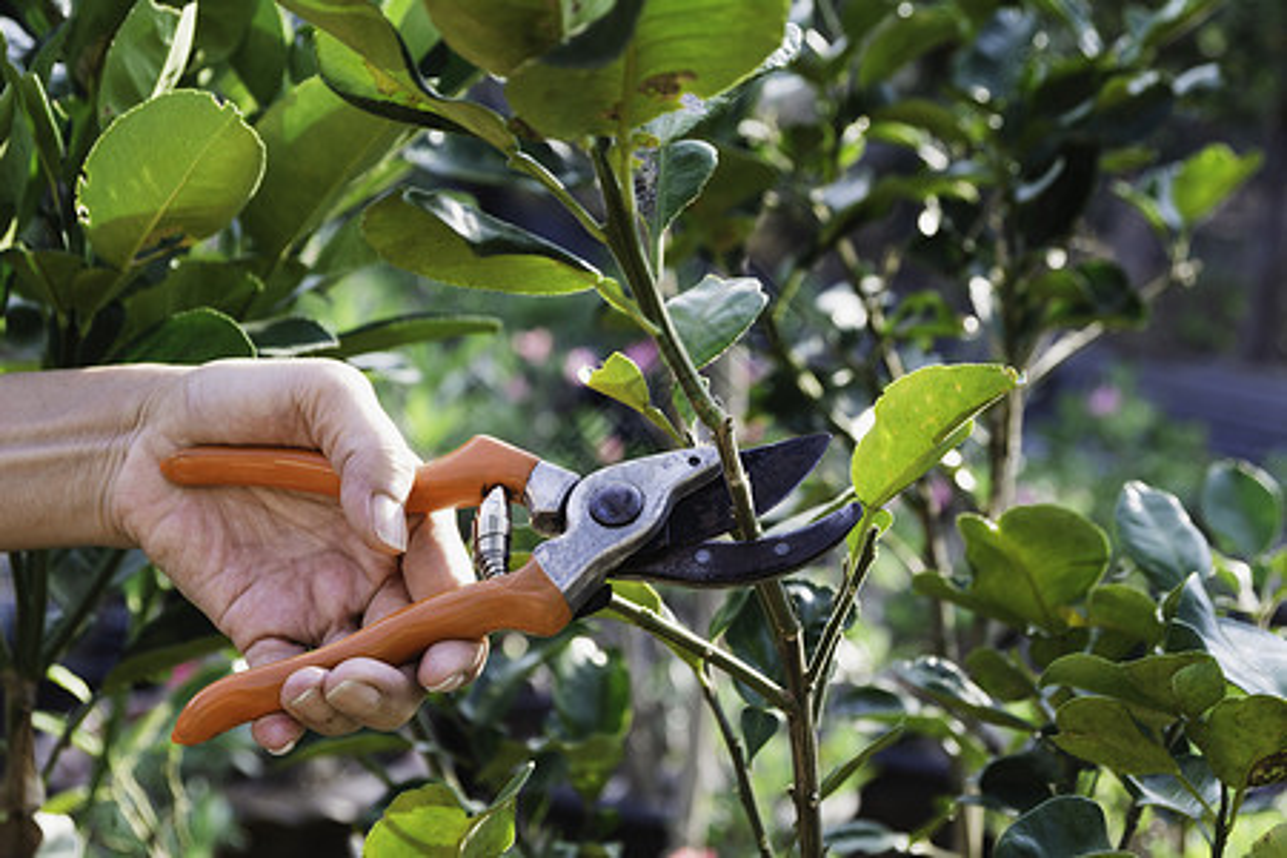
The pruning shears — how long is it? I make the pruning shears about 0.207 m.
What's the actual width across the shear spring? Just about 0.009 m.
narrower than 0.09 m, the pruning shears? yes
depth of the orange shear handle located at (387, 644) Roughly 0.664 m from the viewpoint.
